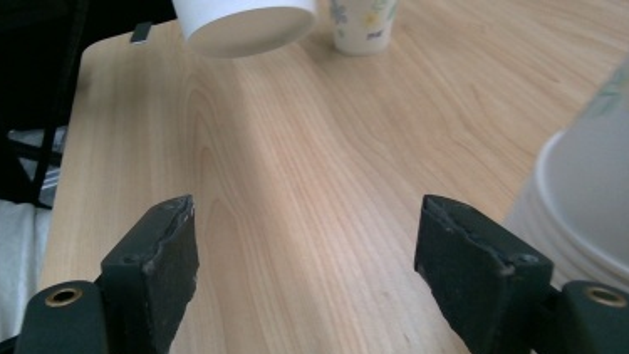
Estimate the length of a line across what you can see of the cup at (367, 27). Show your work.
True size ≈ 5.0 cm
Edge pixels: (334, 27), (389, 27)
Size in pixels = 389 - 334 = 55 px
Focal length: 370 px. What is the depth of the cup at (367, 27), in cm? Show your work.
Distance from the camera = focal length * true size / size in pixels = 370 * 5.0 / 55 = 33.6 cm
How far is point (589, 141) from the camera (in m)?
0.098
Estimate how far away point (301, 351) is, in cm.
18.7
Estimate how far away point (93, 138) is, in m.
0.327
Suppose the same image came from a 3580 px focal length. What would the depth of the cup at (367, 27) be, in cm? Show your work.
Distance from the camera = focal length * true size / size in pixels = 3580 * 5.0 / 55 = 325.5 cm
